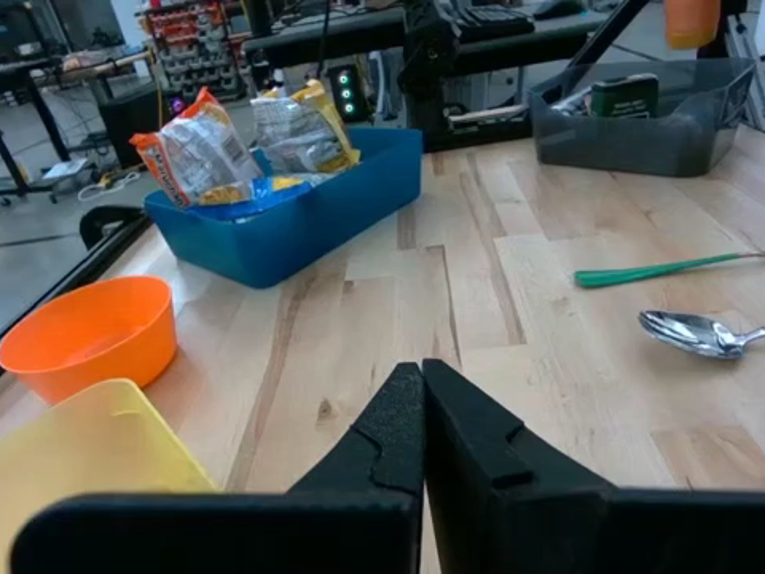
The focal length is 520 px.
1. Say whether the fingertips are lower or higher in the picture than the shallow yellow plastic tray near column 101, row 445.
Higher
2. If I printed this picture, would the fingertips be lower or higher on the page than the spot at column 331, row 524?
Higher
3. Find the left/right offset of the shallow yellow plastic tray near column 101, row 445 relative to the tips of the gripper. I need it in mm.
Left 147 millimetres
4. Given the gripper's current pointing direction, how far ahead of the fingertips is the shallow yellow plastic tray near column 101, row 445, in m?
Roughly 0.121 metres
